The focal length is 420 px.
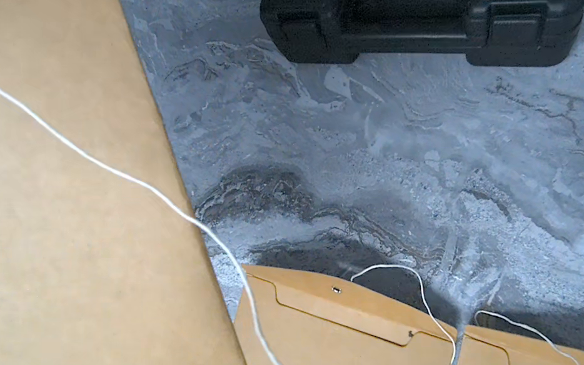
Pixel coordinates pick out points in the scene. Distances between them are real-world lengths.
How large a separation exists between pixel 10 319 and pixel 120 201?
5.2 centimetres

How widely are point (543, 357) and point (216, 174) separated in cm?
29.9

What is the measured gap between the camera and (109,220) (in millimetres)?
157

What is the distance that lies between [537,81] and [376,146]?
0.424 feet

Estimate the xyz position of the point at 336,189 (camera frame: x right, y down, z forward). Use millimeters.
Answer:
(38, 6, 346)

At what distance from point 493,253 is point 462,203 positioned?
0.134 feet

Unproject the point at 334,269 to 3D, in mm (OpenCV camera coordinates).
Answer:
(34, 65, 325)

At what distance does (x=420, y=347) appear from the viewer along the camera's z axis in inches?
10.83

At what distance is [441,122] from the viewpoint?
32.6 centimetres

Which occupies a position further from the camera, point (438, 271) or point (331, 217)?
point (331, 217)

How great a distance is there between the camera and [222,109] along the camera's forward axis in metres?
0.422

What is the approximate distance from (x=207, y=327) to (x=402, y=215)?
0.196m

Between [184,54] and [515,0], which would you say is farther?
[184,54]

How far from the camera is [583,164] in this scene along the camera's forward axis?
0.893 feet

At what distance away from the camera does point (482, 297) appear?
273 mm

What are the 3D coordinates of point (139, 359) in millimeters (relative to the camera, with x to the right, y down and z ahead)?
(-55, 61, 157)

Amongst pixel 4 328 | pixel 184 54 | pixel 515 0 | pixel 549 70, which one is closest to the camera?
pixel 4 328

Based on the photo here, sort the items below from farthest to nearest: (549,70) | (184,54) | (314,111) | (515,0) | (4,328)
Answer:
(184,54)
(314,111)
(549,70)
(515,0)
(4,328)

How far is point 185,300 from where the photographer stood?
16.0cm

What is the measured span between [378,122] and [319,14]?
89 mm

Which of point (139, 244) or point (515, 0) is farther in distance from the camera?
point (515, 0)

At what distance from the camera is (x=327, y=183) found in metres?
0.350

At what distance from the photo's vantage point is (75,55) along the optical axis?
0.512ft
